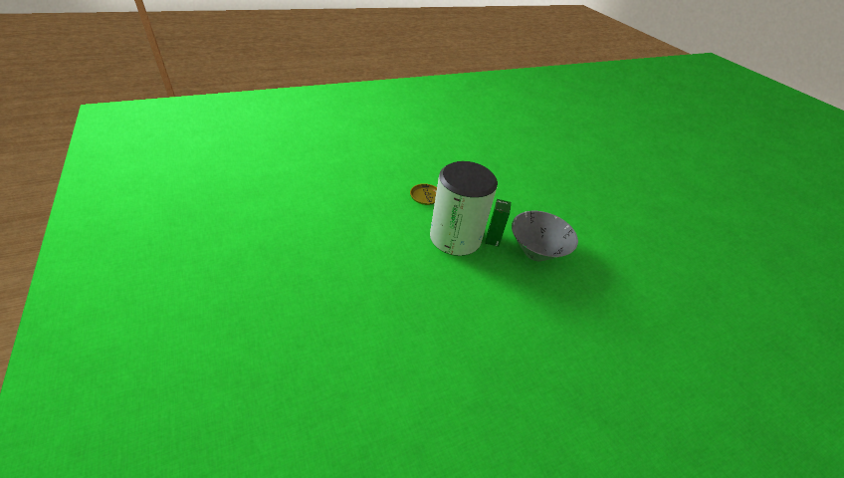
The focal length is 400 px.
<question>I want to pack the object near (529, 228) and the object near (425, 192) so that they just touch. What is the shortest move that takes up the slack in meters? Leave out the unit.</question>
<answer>0.13</answer>
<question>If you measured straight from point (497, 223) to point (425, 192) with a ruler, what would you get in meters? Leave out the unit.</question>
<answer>0.15</answer>
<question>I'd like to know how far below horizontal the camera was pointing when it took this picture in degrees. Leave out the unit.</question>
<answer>44</answer>
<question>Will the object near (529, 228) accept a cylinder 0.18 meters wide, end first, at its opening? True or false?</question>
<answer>false</answer>
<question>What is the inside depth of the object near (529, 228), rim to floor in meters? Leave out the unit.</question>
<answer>0.04</answer>
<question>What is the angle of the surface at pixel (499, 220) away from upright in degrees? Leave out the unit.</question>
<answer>0</answer>
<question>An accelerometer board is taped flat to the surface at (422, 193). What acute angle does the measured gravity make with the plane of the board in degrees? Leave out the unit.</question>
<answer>89</answer>
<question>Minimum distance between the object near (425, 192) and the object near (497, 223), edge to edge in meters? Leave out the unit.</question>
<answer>0.09</answer>
